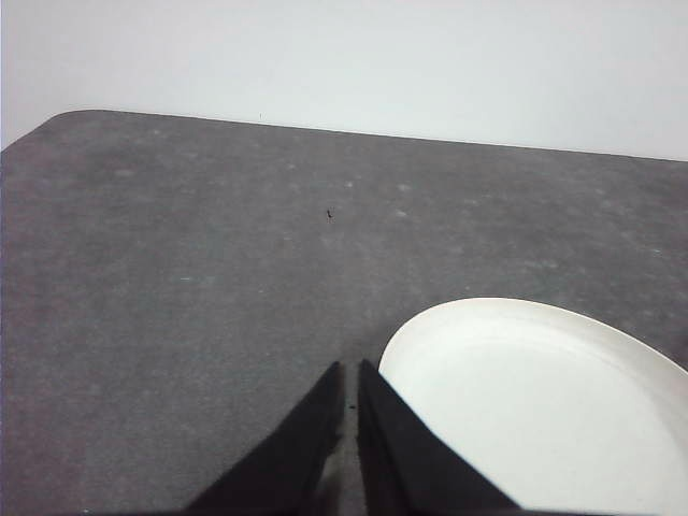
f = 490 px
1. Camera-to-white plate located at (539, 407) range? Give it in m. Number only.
0.292
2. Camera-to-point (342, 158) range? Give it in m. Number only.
0.622
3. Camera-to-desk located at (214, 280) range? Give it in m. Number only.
0.362
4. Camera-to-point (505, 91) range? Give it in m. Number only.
0.709
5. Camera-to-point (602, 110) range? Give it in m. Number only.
0.740
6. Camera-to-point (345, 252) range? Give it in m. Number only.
0.422
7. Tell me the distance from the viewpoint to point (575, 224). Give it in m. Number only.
0.535
